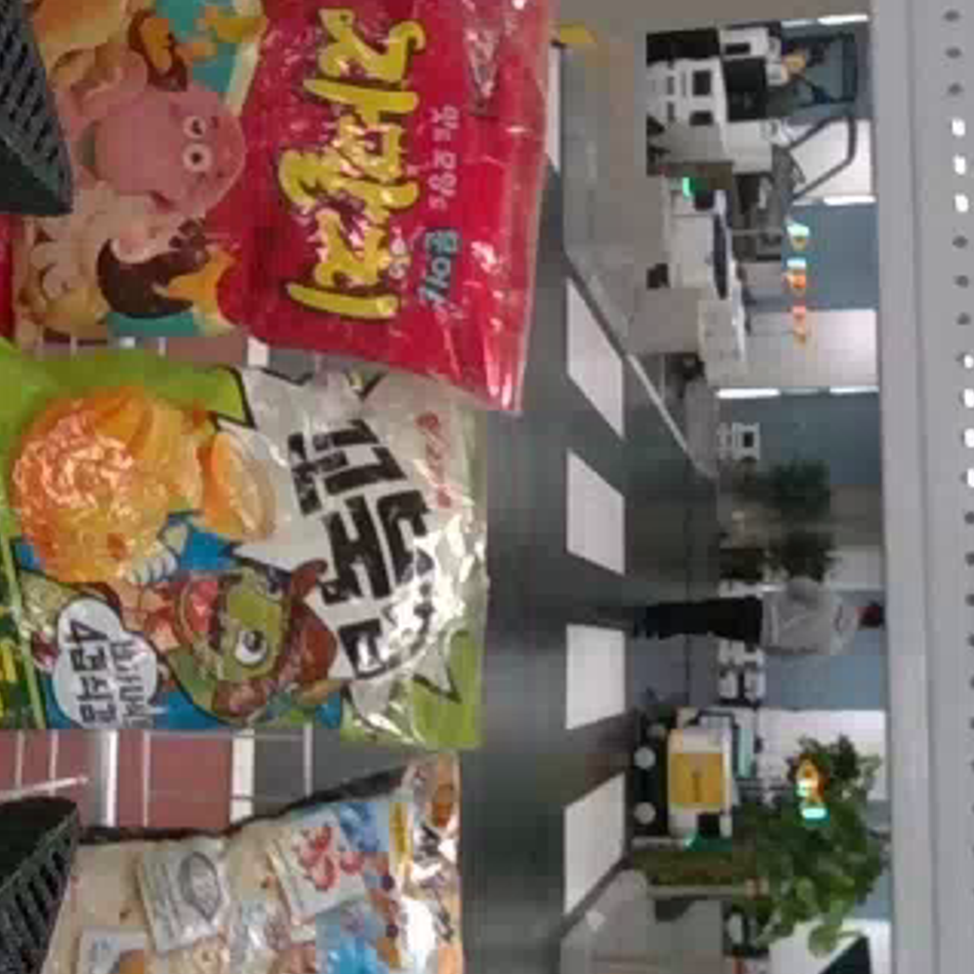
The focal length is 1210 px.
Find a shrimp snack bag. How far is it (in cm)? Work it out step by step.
Position in the image: (163, 540)
Opposite edges: (192, 730), (207, 369)
Apparent size = √((207 − 192)² + (730 − 369)²) = 361 px
Actual size ≈ 13.8 cm
Depth = focal length × actual size / apparent size = 1210 × 13.8 / 361 = 46.3 cm
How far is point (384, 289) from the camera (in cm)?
47.5
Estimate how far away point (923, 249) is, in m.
0.49
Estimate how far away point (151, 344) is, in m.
0.47
